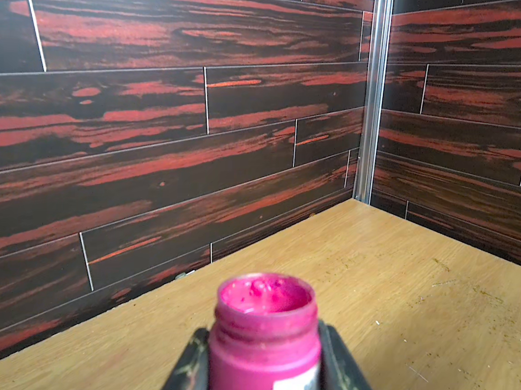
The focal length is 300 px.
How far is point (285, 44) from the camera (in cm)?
60.8
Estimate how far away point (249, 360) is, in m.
0.072
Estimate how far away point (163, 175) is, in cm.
51.8
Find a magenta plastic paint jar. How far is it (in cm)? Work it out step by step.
Location: (264, 340)
Endpoints: (210, 353), (320, 355)
Span in pixels = √((320 - 210)² + (355 - 353)²) = 110 px
Real span ≈ 2.8 cm
Depth = focal length × real span / span in pixels = 300 × 2.8 / 110 = 7.6 cm
